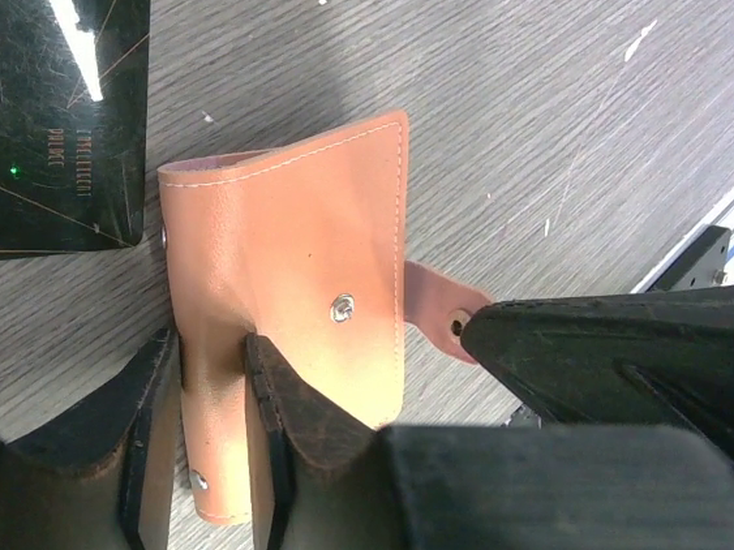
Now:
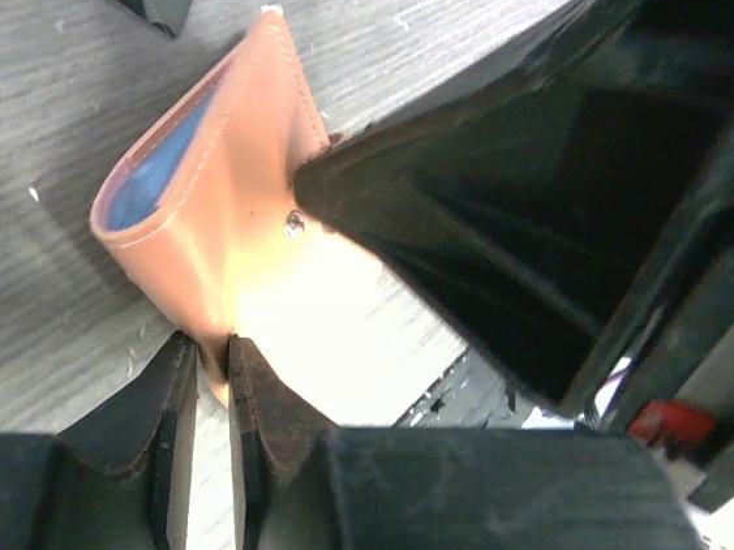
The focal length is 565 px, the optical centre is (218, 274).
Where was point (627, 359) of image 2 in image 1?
out of view
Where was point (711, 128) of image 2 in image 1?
out of view
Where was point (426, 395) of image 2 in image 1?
hidden
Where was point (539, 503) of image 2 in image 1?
on the gripper
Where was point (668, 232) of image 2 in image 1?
out of view
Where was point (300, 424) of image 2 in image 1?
on the gripper
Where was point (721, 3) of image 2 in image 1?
out of view
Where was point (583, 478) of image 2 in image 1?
on the gripper
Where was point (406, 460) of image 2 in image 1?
on the gripper
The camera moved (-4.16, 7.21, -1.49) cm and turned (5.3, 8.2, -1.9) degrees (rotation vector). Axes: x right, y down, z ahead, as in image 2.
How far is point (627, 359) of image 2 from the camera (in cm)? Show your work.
In image 1: out of view, so can't triangulate
Depth ≈ 9.1 cm
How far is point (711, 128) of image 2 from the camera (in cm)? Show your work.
In image 1: out of view, so can't triangulate
Depth ≈ 7.0 cm
